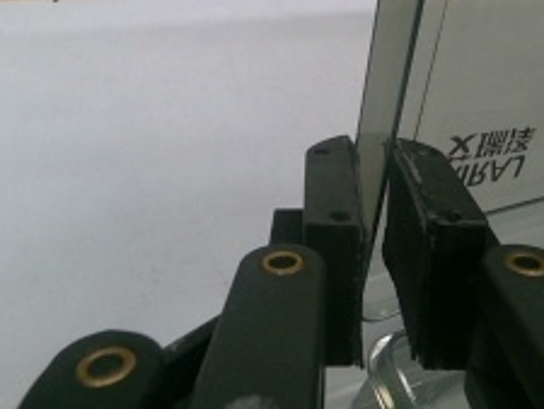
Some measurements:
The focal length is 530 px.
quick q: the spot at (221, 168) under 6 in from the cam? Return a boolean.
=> False
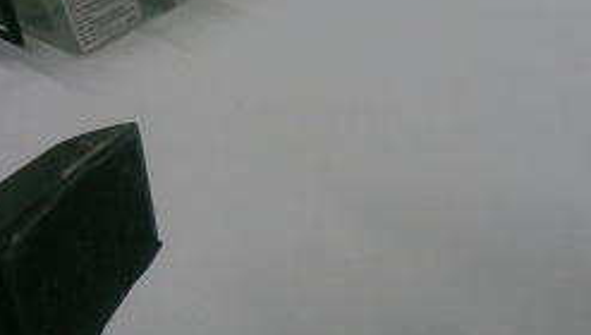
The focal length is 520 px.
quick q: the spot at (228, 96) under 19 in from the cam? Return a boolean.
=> True
